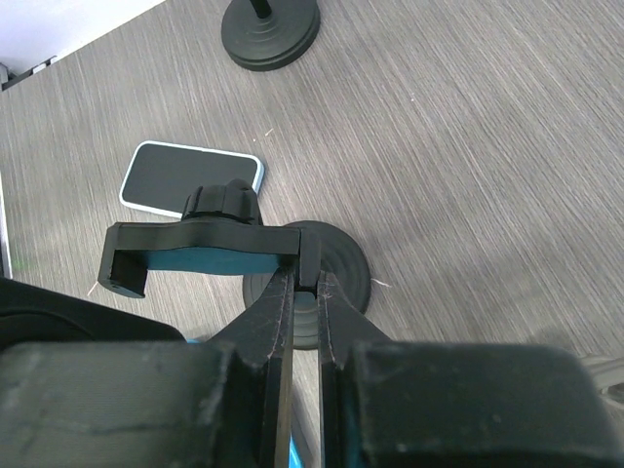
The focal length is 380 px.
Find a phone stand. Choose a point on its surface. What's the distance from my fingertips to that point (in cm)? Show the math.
Where the fingertips would meet: pixel (306, 279), depth ≈ 14.9 cm
Phone stand: pixel (265, 36), depth ≈ 39.9 cm
Forward = object depth - fingertip depth = 39.9 - 14.9 = 25.0 cm
Right of the fingertips ≈ -4.8 cm
Down from the fingertips ≈ -22.5 cm
Total distance = √(forward² + right² + down²) = √(25.0² + (-4.8)² + (-22.5)²) = 34.0 cm
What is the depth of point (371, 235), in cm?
34.1
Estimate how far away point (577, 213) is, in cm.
30.5
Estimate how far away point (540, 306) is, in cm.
29.5
